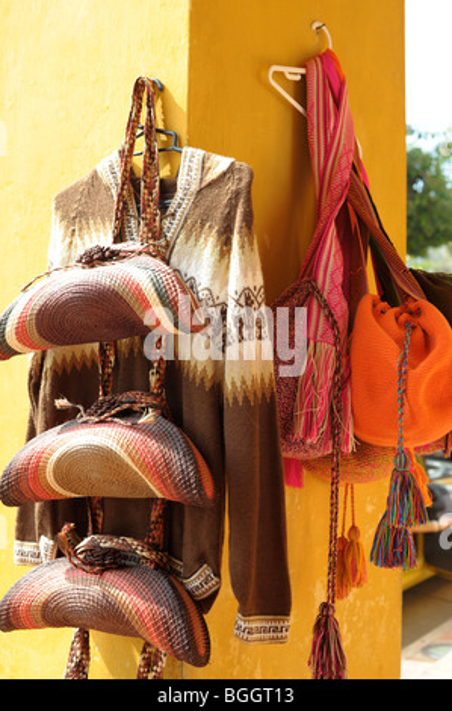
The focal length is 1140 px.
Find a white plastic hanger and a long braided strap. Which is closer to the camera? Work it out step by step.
White plastic hanger: pixel (295, 70), depth: about 226.3 cm
Long braided strap: pixel (327, 622), depth: about 203.5 cm
Depths: 203.5 < 226.3
Closer to the camera: long braided strap
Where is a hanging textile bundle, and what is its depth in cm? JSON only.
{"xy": [327, 277], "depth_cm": 215.5}
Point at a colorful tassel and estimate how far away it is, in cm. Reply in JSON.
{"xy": [327, 646], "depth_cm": 201.9}
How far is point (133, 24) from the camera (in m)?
2.19
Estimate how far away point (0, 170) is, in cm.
254.5
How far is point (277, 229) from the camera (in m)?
2.25
